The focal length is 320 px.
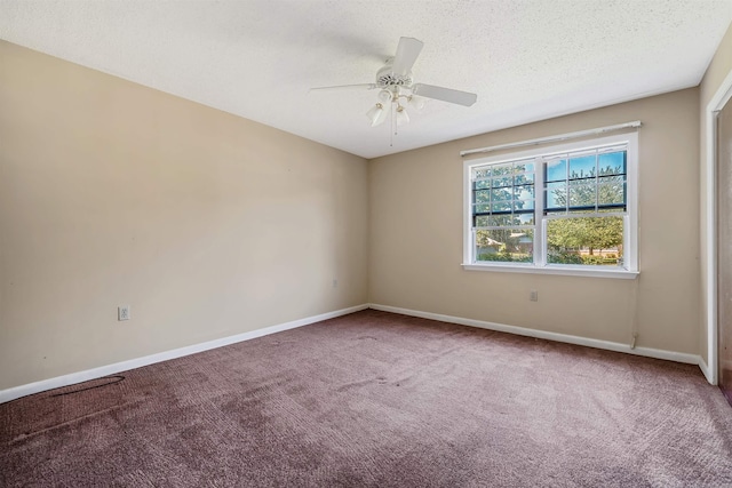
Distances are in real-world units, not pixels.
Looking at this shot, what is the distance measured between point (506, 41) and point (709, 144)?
180cm

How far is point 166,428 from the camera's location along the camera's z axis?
1903mm

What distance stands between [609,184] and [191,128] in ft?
14.1

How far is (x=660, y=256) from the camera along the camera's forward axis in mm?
2988

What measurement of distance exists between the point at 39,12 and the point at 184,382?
2.65 meters

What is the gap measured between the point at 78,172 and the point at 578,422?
3.99 metres

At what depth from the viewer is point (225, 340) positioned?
11.2 feet

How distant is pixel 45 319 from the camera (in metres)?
2.38

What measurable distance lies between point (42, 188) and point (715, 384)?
17.2 ft

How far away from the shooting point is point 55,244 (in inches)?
95.2

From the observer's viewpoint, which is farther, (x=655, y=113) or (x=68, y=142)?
(x=655, y=113)

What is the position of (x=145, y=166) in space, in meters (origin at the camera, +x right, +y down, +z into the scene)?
(-1.99, -0.70, 2.88)

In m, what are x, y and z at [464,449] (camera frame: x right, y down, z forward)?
(0.53, 1.10, 1.71)

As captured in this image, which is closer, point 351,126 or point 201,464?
point 201,464

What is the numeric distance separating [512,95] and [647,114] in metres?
1.32

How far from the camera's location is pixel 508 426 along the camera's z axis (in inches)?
75.4

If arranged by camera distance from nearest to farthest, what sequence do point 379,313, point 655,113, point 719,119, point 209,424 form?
point 209,424, point 719,119, point 655,113, point 379,313

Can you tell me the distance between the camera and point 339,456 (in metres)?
1.65

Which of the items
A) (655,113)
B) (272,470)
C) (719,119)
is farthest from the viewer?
(655,113)

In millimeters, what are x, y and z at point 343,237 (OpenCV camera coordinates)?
(-340, -105, 4863)

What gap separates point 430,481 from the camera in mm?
1479

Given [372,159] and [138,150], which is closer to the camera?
[138,150]

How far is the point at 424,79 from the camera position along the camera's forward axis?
107 inches
